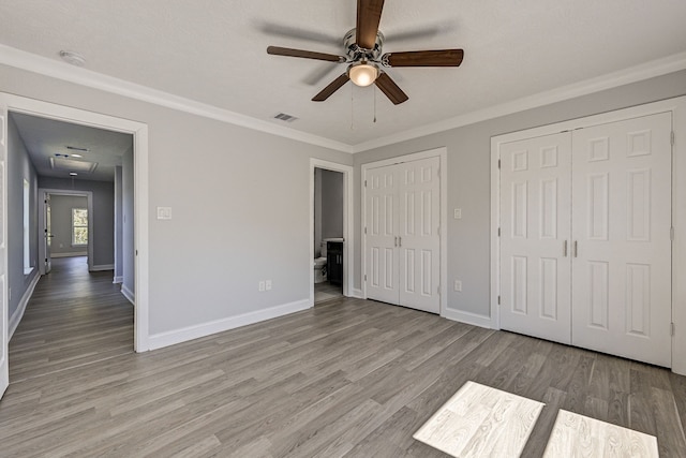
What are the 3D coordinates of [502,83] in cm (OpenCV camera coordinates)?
(146, -134, 279)

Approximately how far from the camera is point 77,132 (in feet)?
13.7

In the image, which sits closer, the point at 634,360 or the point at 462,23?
the point at 462,23

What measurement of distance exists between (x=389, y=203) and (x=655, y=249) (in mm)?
2810

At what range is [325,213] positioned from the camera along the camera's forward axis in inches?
269

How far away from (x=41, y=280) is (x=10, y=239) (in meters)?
4.44

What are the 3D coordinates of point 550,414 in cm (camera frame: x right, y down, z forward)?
(131, 118, 193)

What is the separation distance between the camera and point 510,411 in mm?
1959

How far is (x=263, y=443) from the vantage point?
168cm

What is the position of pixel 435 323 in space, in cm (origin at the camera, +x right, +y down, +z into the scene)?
(112, 114, 368)

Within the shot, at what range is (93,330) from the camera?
3.48 metres

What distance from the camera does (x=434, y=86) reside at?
2826 millimetres

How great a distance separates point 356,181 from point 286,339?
274 cm

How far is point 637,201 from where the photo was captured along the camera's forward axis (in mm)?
2609

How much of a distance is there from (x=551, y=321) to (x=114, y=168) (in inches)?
329

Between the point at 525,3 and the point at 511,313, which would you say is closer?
the point at 525,3

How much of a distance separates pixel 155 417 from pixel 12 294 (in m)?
3.00

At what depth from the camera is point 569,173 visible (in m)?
2.94

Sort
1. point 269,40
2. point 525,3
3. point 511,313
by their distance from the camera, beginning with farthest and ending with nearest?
point 511,313 > point 269,40 > point 525,3

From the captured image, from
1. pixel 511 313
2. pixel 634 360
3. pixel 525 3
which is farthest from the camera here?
pixel 511 313

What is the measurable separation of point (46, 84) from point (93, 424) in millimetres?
2562

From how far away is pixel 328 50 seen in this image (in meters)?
2.25

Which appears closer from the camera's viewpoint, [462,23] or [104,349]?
[462,23]
